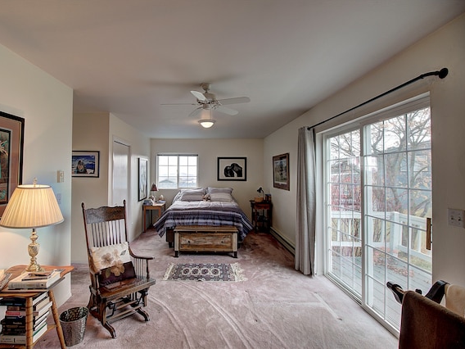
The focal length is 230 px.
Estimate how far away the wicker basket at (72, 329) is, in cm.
191.0
